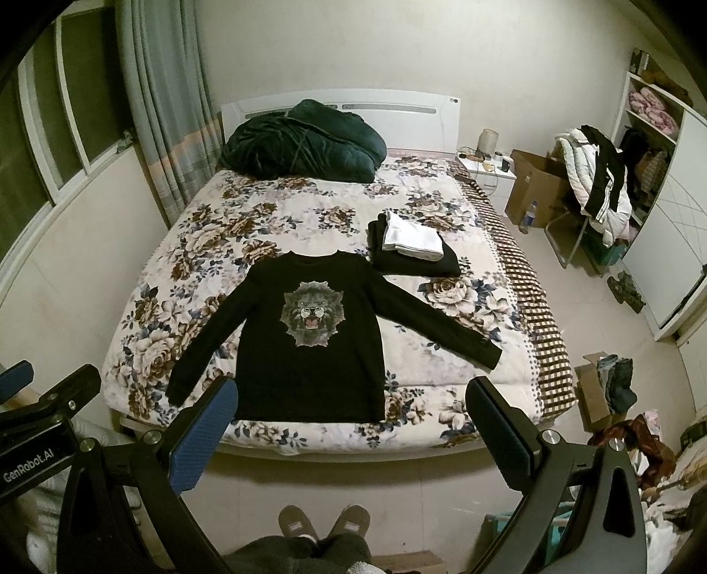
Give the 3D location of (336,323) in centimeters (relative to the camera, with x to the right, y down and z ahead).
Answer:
(-4.6, 7.9, 81.6)

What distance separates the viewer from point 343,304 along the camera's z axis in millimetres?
858

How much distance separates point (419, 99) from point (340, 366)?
73.02 inches

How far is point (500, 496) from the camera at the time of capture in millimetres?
779

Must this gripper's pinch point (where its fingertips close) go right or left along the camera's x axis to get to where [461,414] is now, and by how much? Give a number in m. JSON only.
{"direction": "right", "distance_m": 0.308}

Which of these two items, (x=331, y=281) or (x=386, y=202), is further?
(x=386, y=202)

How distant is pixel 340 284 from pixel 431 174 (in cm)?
105.6

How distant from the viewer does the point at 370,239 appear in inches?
42.13

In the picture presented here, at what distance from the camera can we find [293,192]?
129.8cm

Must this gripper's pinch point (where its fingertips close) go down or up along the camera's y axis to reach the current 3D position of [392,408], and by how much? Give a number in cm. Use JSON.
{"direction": "down", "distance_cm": 26.4}

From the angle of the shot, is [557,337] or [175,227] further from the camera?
[175,227]

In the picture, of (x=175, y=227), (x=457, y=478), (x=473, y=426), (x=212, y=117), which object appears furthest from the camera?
(x=212, y=117)

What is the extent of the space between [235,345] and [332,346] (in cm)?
30.4

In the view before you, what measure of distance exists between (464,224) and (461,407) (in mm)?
837

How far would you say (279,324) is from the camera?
809mm

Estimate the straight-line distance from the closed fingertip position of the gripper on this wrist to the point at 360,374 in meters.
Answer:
0.617

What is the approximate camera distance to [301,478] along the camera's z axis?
2.936 feet

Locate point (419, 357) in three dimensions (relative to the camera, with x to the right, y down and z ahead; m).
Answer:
(0.197, 0.174, 0.751)

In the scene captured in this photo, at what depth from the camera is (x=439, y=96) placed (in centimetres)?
147.1

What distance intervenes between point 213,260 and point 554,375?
4.409 ft

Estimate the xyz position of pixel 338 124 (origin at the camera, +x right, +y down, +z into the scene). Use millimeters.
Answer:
(-77, -1036, 1379)

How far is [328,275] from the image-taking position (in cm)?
93.5

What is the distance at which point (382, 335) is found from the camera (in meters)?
0.794

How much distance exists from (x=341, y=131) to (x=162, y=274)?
4.036 ft

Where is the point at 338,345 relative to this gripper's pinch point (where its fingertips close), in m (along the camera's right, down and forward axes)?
(-0.038, 0.100, 0.643)

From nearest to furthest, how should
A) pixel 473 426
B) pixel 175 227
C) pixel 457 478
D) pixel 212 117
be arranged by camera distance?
pixel 473 426 → pixel 457 478 → pixel 175 227 → pixel 212 117

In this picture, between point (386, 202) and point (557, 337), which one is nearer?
point (557, 337)
